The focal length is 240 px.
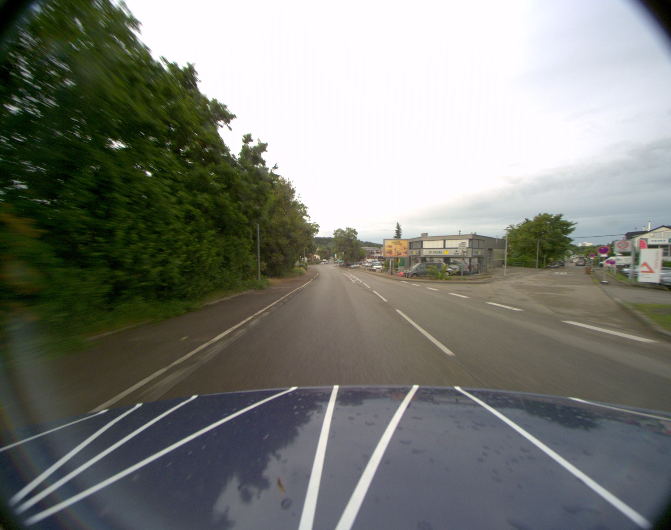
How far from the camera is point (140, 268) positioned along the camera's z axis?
5882 mm

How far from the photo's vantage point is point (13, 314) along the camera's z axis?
12.0 ft

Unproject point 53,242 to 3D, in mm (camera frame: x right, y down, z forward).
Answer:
(-5613, -490, 4672)

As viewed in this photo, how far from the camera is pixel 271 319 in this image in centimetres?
742

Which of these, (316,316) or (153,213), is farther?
(316,316)

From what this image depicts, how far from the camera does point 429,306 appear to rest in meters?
8.58

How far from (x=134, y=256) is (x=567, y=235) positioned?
7223 centimetres

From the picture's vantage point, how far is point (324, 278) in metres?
28.1

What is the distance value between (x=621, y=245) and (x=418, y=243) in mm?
26976

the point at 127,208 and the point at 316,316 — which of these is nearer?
the point at 127,208

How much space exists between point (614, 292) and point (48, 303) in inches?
846

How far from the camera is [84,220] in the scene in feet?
16.5

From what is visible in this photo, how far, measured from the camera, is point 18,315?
3.72 metres

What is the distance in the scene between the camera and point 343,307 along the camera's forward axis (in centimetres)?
883

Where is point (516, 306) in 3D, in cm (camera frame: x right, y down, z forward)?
(627, 136, 822)

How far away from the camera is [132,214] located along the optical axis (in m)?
5.99

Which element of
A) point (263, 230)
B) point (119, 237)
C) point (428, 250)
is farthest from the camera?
point (428, 250)

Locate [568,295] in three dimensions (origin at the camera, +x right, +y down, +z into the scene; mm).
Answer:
(11334, 1348, 11505)

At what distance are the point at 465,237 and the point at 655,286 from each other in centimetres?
2099

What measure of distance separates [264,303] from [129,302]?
453 centimetres

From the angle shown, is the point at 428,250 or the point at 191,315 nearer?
the point at 191,315

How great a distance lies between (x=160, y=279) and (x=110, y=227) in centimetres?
154

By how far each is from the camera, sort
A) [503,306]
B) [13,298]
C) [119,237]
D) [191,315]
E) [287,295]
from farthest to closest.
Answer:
[287,295], [503,306], [191,315], [119,237], [13,298]
